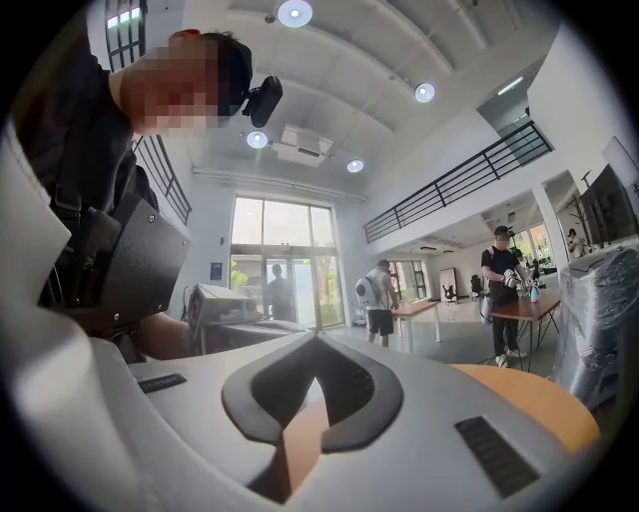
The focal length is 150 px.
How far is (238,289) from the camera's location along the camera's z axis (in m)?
4.120

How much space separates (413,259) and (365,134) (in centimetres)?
682.0

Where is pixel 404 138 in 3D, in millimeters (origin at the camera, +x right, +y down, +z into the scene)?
(3102, -4179, 4295)

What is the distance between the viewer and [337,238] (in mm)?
5933

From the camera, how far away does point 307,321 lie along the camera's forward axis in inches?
191.77

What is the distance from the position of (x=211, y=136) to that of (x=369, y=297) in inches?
241.37

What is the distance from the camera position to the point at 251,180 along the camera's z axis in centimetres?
463.9

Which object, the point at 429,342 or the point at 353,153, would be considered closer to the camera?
the point at 429,342

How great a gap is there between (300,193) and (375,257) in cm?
422.9

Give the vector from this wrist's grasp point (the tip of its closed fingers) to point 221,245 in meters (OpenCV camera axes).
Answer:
(-2.865, -0.262, 3.809)

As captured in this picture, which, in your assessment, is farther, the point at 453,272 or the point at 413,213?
the point at 453,272

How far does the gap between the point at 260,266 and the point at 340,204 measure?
4235 millimetres

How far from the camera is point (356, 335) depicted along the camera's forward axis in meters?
4.041

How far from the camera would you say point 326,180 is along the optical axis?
19.366 feet

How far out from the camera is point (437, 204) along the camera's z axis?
368.8 centimetres

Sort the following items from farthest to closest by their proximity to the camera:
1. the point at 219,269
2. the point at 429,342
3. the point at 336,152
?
1. the point at 336,152
2. the point at 219,269
3. the point at 429,342

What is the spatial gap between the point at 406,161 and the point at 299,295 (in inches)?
239.55

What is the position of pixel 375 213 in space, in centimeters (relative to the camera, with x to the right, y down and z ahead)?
(233.8, -164.3, 598.8)

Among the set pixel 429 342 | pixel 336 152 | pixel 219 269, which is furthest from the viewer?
pixel 336 152

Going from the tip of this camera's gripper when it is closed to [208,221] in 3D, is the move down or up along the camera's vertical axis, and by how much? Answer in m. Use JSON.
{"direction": "up", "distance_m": 0.990}

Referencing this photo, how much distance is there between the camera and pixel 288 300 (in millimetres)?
4726

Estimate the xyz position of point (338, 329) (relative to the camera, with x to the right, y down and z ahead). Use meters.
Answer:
(0.650, 2.641, 4.831)

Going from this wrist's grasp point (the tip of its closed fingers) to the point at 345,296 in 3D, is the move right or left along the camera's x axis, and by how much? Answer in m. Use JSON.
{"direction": "right", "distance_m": 0.961}

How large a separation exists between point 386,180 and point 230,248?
612.0 cm

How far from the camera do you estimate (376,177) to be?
580.4 cm

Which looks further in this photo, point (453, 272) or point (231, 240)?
point (453, 272)

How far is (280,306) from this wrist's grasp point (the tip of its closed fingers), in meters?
4.903
